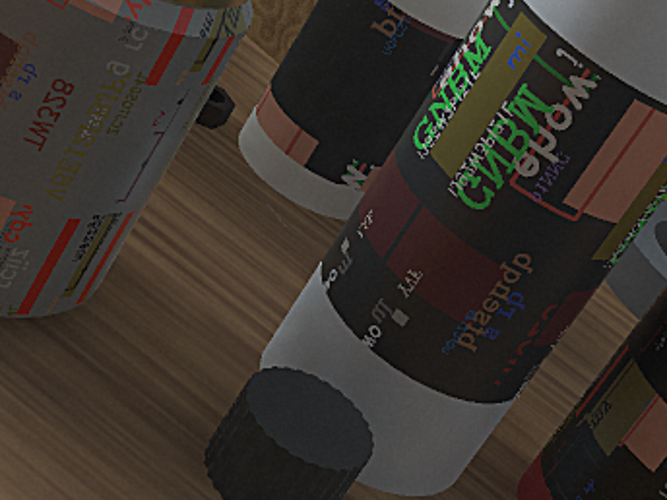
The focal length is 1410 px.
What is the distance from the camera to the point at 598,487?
1.445 ft

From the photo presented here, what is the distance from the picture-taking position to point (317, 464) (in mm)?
389

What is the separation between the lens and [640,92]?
37.0 centimetres

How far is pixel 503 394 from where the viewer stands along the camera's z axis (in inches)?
16.91

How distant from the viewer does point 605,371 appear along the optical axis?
454mm

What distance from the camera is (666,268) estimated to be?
64.2 cm

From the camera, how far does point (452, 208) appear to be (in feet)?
1.305

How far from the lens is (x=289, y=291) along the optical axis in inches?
19.91

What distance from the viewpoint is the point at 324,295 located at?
433 millimetres
